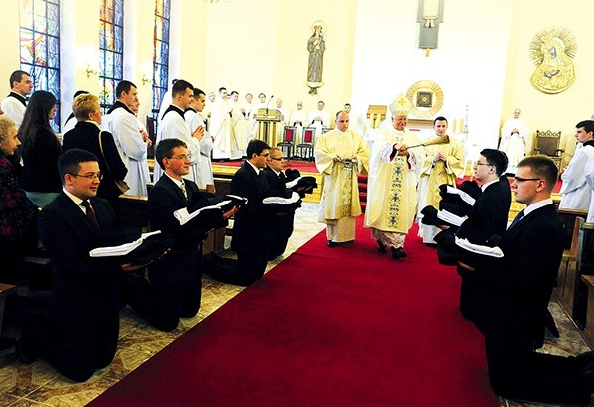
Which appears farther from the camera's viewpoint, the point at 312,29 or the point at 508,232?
the point at 312,29

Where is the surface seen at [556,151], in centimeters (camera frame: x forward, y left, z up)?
(1574, -795, 161)

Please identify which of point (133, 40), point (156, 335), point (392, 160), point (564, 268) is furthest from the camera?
point (133, 40)

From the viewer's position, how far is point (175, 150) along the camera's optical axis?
13.1 feet

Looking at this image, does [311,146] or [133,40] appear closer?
[133,40]

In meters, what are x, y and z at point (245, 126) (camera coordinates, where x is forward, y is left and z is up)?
(16.39, 1.65, 2.47)

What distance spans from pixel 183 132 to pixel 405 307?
327cm

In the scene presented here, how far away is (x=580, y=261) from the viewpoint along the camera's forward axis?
4.50m

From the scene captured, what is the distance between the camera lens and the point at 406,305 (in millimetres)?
4826

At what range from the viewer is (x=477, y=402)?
10.3 feet

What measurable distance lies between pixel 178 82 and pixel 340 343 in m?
3.67

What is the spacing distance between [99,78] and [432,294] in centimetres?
1089

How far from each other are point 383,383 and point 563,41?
16329mm

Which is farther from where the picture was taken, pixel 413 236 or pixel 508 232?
pixel 413 236

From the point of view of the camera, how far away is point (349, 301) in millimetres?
4858

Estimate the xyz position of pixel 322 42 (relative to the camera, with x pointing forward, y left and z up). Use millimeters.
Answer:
(18192, -919, 5703)

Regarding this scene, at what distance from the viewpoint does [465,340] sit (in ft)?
13.4

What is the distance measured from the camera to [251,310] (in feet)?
14.6

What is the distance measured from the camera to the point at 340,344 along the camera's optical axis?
3.88 m

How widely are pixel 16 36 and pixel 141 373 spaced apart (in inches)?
359

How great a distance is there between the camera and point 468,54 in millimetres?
16046

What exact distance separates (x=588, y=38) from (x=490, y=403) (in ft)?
53.9

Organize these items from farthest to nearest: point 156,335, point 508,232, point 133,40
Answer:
point 133,40
point 156,335
point 508,232
